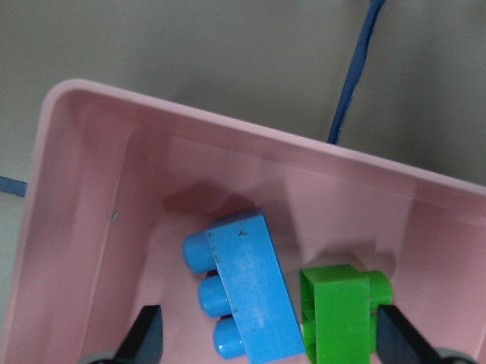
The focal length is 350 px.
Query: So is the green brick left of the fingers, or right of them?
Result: Relative to my fingers, the green brick is on my right.
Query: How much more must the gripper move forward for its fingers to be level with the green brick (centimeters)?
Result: The remaining forward travel before the fingers are even with the green brick is 6.8cm.
